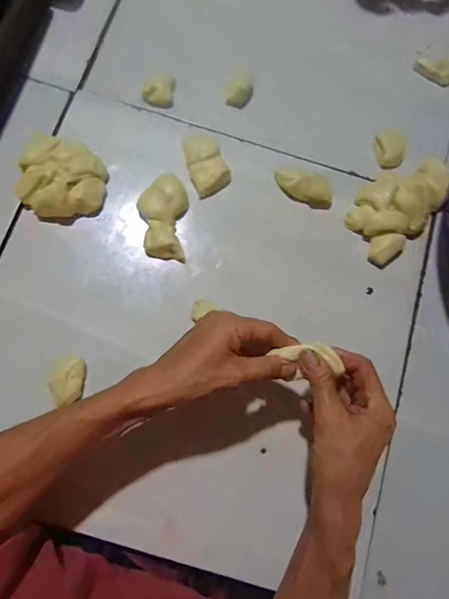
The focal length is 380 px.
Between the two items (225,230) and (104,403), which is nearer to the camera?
(104,403)

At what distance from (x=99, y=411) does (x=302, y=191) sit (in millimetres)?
352

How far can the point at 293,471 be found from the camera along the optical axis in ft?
1.381

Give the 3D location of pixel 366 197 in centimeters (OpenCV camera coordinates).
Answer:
(18.2, -13.0, 49.3)

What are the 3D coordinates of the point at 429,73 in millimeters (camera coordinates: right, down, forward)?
(285, -313, 534)

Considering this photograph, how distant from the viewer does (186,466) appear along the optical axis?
1.426 ft

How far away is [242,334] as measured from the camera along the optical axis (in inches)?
13.03

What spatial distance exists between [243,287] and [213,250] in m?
0.059

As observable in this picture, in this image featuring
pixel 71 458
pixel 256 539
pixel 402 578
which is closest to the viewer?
pixel 71 458

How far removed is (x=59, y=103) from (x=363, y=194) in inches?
16.15

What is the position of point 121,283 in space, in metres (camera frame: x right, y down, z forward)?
(-0.122, -0.019, 0.455)

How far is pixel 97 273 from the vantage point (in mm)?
452

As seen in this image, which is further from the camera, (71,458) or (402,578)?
(402,578)

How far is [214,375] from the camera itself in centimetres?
32.1

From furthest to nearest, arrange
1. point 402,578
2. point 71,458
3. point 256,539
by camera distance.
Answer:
point 402,578
point 256,539
point 71,458

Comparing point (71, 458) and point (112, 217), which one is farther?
point (112, 217)

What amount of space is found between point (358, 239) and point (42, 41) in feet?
1.606

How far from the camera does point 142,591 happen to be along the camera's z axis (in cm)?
35.3

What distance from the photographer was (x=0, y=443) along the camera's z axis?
0.310 m

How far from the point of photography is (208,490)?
430 mm

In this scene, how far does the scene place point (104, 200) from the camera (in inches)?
18.66

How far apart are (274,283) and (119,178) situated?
0.771ft

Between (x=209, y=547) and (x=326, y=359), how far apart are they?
9.82 inches
